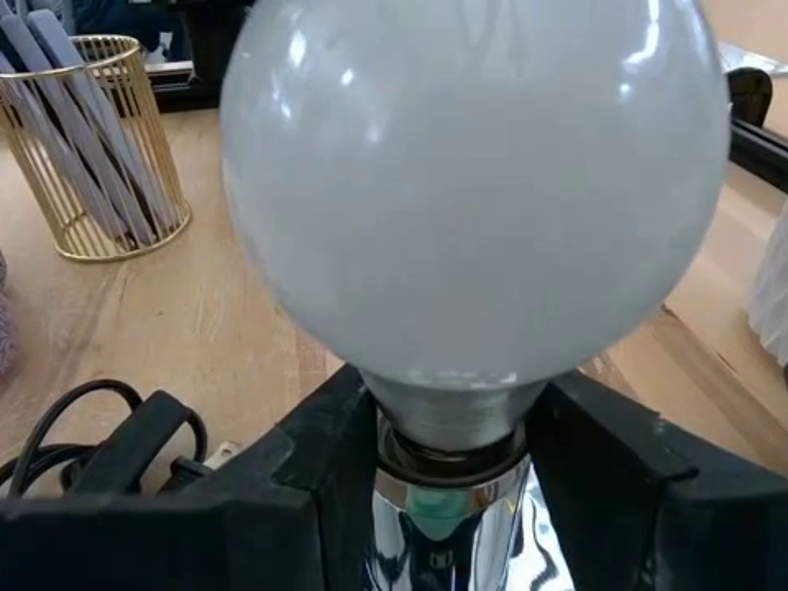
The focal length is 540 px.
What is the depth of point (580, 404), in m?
0.080
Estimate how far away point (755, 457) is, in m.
0.186
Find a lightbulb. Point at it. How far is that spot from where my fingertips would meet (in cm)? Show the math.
Where the fingertips would meet: pixel (453, 388), depth: about 10.9 cm
Lightbulb: pixel (476, 140), depth: about 4.9 cm
Ahead = object depth - fingertip depth = 4.9 - 10.9 = -6.0 cm
Right of the fingertips: about -0.4 cm
Down from the fingertips: about -3.3 cm
Total distance = sqrt(ahead^2 + right^2 + down^2) = sqrt((-6.0)^2 + (-0.4)^2 + (-3.3)^2) = 6.9 cm
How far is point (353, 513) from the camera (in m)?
0.079
